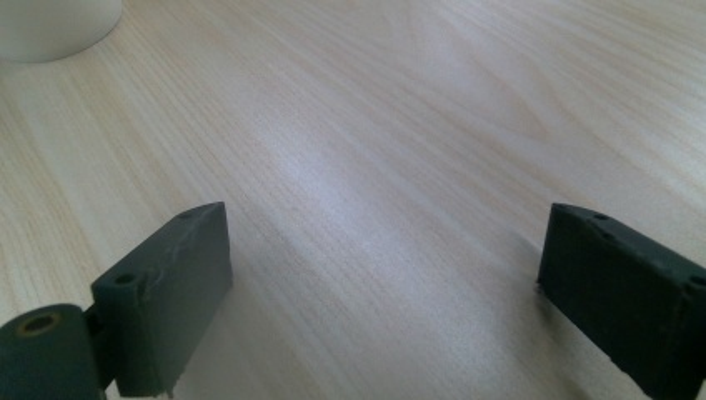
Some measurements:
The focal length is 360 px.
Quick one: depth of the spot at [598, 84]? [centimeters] 16.3
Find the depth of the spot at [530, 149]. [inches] 5.5
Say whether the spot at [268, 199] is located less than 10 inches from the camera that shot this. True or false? true
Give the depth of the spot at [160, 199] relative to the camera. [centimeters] 11.8
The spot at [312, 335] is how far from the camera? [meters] 0.099
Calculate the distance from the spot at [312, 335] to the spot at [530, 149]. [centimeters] 10.6
